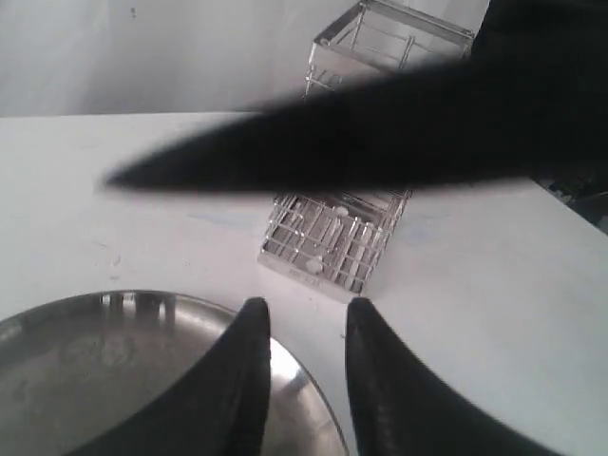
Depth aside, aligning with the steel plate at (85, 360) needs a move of 0.145 meters to the left and 0.133 meters down.
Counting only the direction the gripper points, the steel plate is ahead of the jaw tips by 0.156 meters.
